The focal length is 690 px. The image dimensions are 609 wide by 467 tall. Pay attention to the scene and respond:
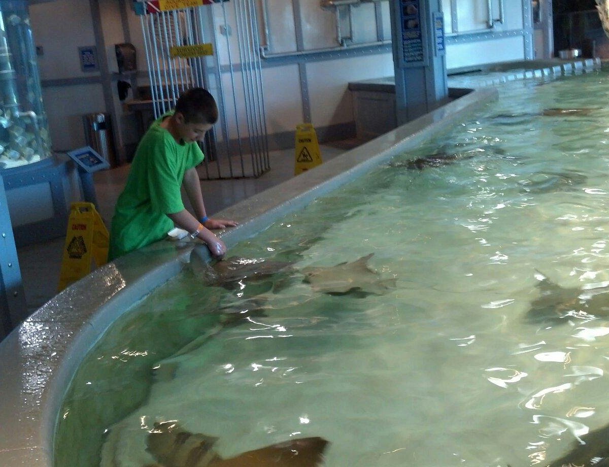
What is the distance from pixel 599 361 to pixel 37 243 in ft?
19.4

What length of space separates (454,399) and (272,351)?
76 cm

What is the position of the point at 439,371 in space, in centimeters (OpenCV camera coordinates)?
(47, 48, 239)

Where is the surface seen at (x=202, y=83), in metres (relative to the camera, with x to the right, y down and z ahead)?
(-1.54, -2.26, 10.35)

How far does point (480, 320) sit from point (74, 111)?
35.8 feet

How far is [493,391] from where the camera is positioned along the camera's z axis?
87.9 inches

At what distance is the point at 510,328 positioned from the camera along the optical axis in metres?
2.68

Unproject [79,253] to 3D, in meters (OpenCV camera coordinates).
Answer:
(-1.54, 0.14, 4.70)

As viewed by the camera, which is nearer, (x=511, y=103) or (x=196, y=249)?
(x=196, y=249)

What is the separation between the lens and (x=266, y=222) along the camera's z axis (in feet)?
13.9

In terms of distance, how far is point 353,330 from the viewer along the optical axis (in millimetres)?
2773

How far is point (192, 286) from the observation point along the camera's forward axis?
132 inches

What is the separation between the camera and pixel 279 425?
7.00 ft

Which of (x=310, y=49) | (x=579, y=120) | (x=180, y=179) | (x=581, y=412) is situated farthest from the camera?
(x=310, y=49)

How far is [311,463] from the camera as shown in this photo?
6.34ft

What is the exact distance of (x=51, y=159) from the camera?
721 centimetres

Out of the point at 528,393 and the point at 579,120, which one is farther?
the point at 579,120

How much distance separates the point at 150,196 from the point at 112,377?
1.37 m

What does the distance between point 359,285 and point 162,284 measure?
94cm

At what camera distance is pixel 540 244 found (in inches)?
144

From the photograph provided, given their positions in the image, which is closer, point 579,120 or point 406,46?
point 579,120

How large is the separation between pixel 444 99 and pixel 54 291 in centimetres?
649

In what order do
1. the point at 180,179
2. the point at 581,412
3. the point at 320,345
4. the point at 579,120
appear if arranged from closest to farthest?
the point at 581,412
the point at 320,345
the point at 180,179
the point at 579,120
